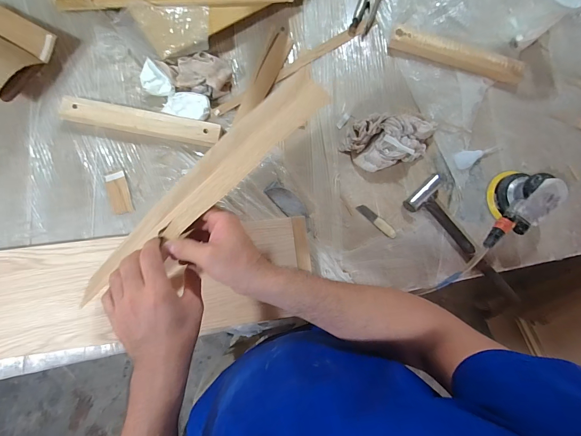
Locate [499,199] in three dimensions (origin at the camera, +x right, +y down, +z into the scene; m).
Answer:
(0.429, -0.038, 0.623)

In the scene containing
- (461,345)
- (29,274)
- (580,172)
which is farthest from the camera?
(580,172)

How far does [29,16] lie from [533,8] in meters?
1.064

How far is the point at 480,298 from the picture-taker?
129.9cm

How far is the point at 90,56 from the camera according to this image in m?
0.609

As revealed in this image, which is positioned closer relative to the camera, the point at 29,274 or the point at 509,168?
the point at 29,274

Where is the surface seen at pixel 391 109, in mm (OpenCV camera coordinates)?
(216, -232, 650)

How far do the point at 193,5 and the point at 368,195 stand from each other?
509 millimetres

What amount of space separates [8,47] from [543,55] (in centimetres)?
114.7

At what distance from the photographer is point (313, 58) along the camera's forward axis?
65.5 cm

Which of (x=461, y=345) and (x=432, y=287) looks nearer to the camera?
(x=461, y=345)

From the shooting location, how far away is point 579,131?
27.17 inches

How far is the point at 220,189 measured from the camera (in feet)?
1.196

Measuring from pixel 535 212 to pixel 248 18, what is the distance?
0.683 metres

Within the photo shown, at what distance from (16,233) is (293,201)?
507mm

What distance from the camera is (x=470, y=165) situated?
25.17 inches

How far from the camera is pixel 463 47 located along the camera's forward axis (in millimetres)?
671

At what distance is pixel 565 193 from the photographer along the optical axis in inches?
21.35

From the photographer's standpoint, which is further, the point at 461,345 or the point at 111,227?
the point at 111,227

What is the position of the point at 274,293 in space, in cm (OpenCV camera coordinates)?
(-1.9, 9.0, 36.1)

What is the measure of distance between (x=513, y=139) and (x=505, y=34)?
0.820ft

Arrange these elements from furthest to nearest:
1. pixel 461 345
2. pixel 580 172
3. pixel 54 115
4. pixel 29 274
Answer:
pixel 580 172
pixel 54 115
pixel 29 274
pixel 461 345

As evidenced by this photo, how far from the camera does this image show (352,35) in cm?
67.5
